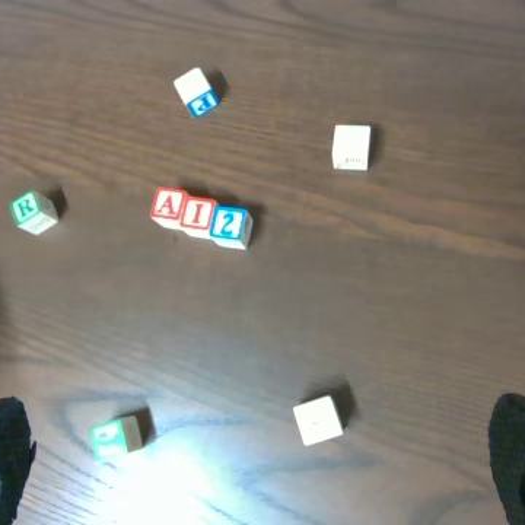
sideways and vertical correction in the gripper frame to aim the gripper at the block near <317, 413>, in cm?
The gripper should go 4.9 cm to the right and 18.7 cm down.
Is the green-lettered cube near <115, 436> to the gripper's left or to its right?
Should be left.
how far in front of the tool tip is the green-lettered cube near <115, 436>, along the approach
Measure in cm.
22.5 cm forward.
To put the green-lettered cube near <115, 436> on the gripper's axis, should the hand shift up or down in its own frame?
Go down.
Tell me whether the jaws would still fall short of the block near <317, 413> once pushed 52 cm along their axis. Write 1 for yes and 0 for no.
0
